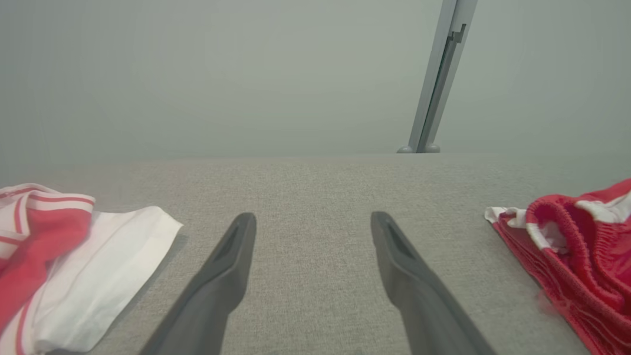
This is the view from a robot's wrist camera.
Depth to the surface at [314, 224], please.
=> The surface at [314, 224] sits about 24.6 centimetres away.
Depth to the surface at [305, 78], please.
=> The surface at [305, 78] sits about 57.1 centimetres away.
Depth to the surface at [108, 119], please.
=> The surface at [108, 119] sits about 55.1 centimetres away.
